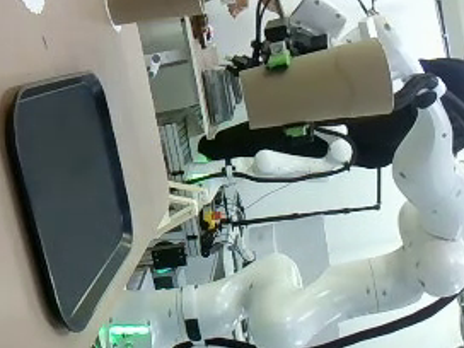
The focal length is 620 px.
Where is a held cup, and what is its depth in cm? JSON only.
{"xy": [323, 86], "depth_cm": 63.8}
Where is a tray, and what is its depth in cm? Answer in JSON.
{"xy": [67, 191], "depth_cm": 74.2}
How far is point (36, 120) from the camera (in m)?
0.65
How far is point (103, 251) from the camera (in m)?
0.83
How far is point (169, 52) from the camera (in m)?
2.31
